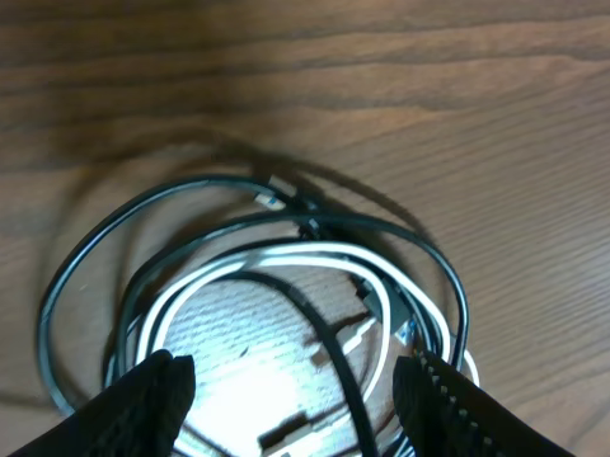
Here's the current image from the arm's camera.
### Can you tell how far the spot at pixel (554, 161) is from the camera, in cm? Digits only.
21.0

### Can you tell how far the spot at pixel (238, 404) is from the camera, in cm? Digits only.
18.1

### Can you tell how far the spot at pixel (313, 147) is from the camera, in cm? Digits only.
17.0

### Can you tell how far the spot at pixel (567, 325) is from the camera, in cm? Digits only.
23.4

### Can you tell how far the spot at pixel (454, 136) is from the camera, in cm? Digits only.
18.9

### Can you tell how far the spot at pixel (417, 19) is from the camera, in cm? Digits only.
17.4

